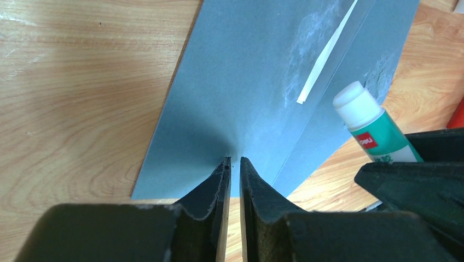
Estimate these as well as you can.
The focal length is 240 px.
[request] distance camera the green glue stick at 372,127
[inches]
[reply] 4.3in
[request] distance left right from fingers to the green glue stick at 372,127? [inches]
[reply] right 2.6in
